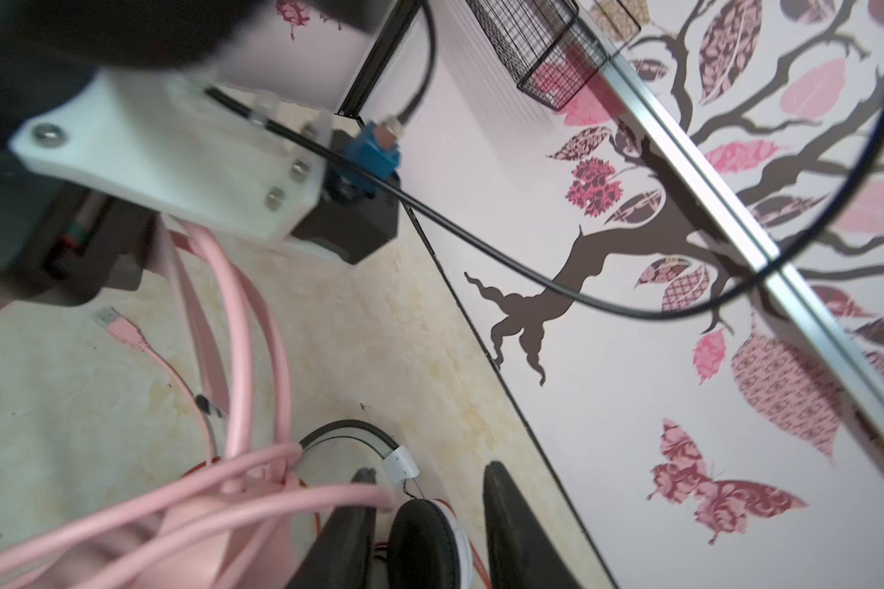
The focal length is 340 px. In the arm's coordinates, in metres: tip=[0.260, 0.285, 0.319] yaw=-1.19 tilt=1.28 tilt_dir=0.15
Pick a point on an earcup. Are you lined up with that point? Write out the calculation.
Earcup: pixel (421, 550)
Where the gripper would land if lowered straight down: (190, 573)
Offset right in the image ≈ 0.182 m
Offset up in the image ≈ 0.018 m
Image right, in the arm's axes = (cos(yaw), sin(yaw)) = (cos(-1.19), sin(-1.19)) = (0.372, -0.928)
Image up, in the arm's axes = (-sin(yaw), cos(yaw)) = (0.928, 0.372)
Move = offset right × image right + offset up × image up = 0.182 × (0.372, -0.928) + 0.018 × (0.928, 0.372) = (0.084, -0.162) m
Goal = tip + move = (0.260, 0.285) + (0.084, -0.162) = (0.344, 0.123) m
Distance to move = √(0.084² + (-0.162)²) = 0.182 m
Lined up (within 0.02 m)? 0.182 ≥ 0.02, so no
